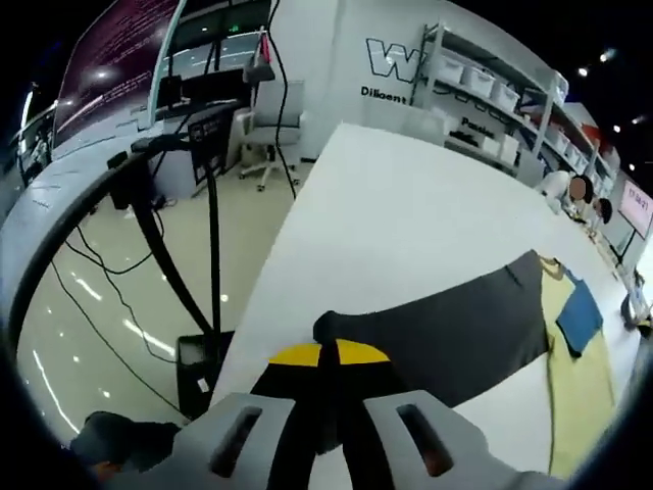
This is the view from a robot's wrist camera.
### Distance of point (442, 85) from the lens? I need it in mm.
About 1401 millimeters.

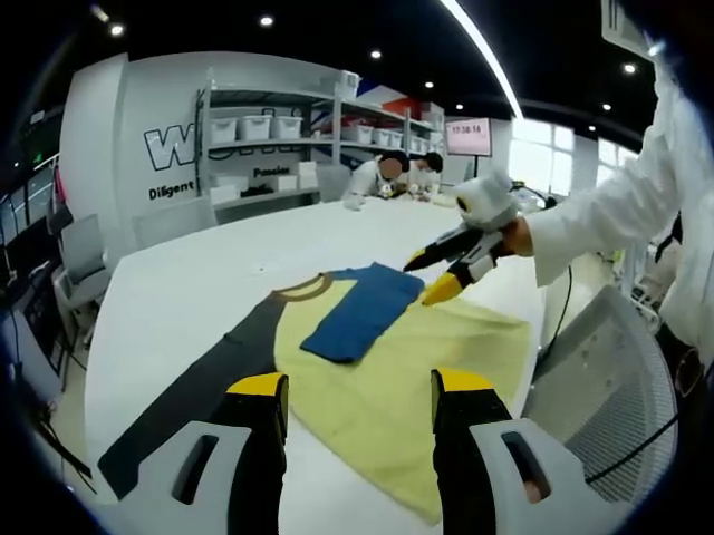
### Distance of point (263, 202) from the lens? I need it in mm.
About 2478 millimeters.

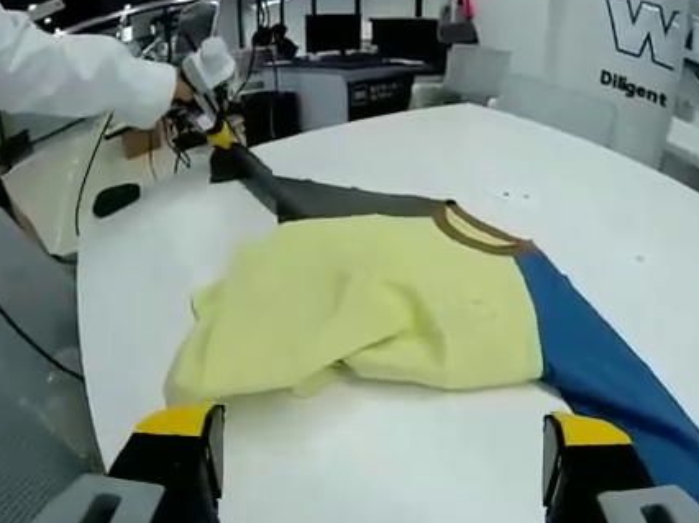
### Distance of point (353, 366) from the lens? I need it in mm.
About 246 millimeters.

